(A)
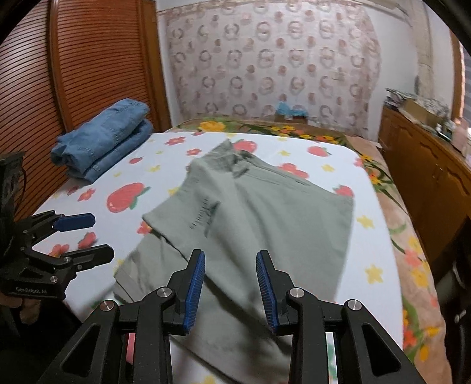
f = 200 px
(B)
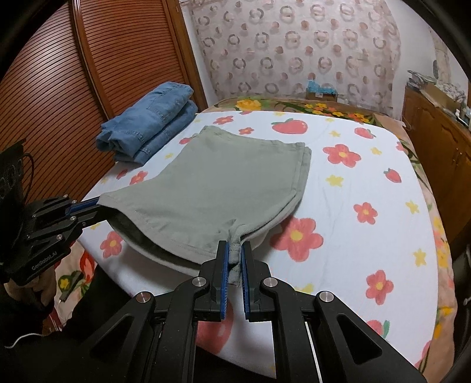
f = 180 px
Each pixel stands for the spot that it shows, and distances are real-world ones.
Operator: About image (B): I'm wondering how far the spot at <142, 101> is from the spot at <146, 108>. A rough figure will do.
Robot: ~8 cm
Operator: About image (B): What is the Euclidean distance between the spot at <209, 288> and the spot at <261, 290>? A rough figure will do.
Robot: ~2 cm
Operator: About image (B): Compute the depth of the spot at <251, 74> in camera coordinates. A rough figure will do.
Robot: ~176 cm
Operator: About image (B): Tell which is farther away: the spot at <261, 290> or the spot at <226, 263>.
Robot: the spot at <226, 263>
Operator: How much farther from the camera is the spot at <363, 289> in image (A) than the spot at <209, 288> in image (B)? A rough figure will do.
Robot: 10 cm
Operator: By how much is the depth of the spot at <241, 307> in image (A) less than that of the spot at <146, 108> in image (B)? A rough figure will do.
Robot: 23 cm
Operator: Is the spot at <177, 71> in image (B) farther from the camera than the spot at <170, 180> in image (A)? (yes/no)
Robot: yes
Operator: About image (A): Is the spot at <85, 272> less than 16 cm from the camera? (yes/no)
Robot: no
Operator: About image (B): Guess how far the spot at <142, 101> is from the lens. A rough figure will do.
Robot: ~43 cm
